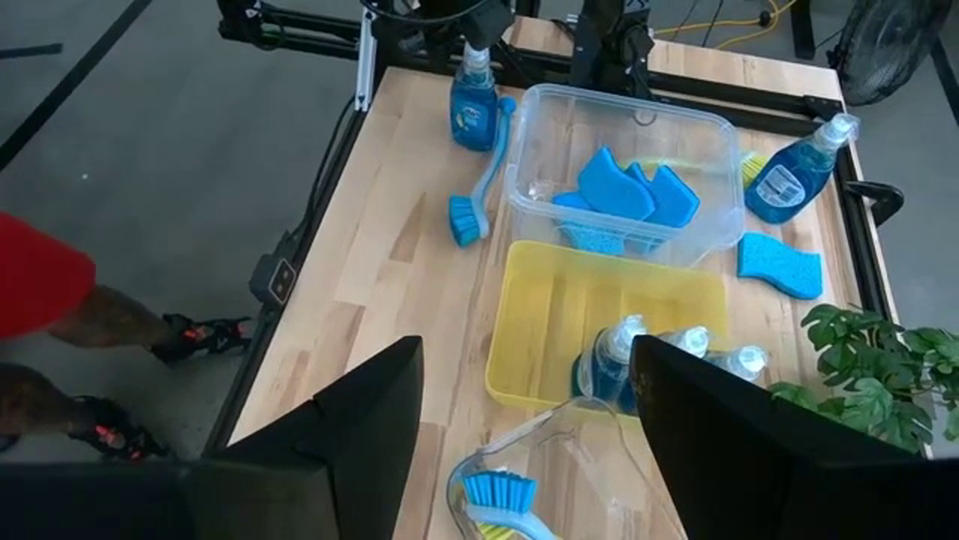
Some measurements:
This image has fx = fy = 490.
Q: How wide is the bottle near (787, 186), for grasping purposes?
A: 6.7cm
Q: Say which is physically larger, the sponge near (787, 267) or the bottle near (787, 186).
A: the bottle
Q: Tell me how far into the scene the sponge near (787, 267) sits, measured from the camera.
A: 63.2cm
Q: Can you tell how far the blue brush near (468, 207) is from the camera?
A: 63.6cm
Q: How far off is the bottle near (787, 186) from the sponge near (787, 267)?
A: 10.6cm
